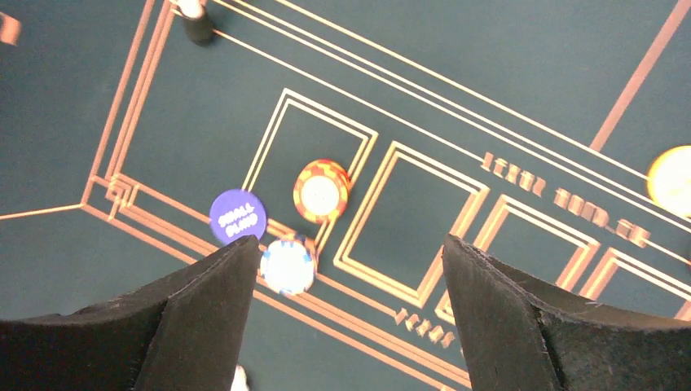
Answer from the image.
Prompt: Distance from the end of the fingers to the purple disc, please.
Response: about 163 millimeters

